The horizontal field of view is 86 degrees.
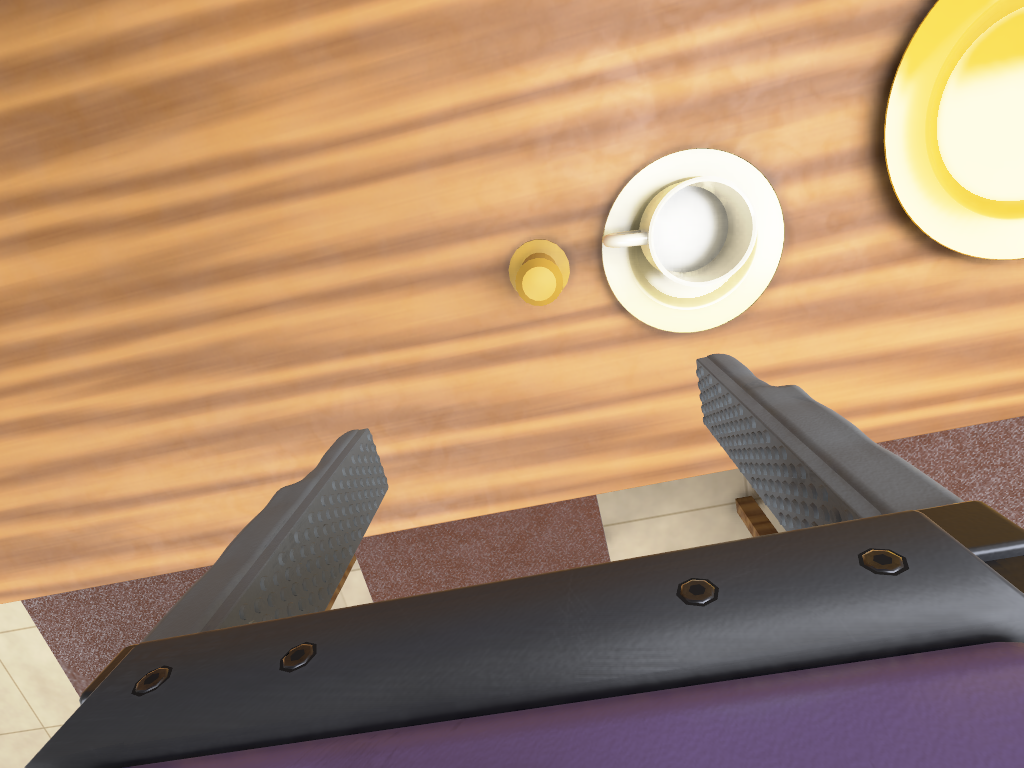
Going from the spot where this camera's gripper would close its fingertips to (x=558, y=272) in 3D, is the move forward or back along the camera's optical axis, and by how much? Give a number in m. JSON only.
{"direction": "forward", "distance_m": 0.263}

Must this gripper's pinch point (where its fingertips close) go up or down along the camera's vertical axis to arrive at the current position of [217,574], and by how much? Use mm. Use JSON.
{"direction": "down", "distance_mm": 26}

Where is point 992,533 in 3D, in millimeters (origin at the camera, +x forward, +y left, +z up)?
(74, -65, -20)

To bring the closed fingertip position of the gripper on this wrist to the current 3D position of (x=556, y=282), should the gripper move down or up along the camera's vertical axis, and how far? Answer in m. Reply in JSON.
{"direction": "up", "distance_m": 0.097}

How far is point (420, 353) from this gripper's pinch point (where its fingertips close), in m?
0.40

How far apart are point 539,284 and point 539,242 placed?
0.324 ft

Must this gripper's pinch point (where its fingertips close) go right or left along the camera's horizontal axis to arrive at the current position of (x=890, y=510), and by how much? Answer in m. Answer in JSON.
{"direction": "right", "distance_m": 0.051}

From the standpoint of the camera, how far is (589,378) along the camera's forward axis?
1.878ft

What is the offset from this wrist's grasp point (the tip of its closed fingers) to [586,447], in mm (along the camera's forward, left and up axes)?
(412, -74, -55)

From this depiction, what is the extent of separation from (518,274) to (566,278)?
9.6 cm

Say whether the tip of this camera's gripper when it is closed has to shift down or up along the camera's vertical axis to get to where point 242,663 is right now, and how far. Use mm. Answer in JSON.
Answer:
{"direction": "down", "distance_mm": 22}

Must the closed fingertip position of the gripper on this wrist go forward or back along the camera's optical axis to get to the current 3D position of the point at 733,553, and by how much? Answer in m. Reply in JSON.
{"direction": "back", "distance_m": 0.116}

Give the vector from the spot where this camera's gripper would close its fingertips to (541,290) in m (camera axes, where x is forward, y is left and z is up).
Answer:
(0.259, -0.016, 0.091)

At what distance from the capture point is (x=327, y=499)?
0.15m

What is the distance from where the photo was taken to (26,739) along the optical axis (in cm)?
188.9

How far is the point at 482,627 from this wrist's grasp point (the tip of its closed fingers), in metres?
0.12

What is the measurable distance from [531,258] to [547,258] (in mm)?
15

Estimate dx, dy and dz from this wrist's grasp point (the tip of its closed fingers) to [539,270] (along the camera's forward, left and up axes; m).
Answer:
(0.256, -0.015, 0.106)

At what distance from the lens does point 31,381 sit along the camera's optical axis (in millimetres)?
604

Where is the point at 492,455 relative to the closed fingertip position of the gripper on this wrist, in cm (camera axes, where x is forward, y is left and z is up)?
(42.0, 2.9, -6.5)
